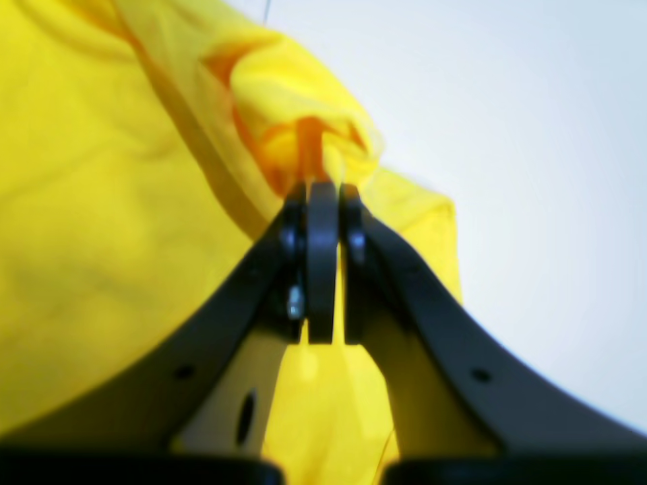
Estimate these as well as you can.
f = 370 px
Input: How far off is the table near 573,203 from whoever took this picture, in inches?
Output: Roughly 8.6 inches
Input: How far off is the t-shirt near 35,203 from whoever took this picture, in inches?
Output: Roughly 6.8 inches
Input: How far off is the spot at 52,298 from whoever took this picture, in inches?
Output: Roughly 6.6 inches
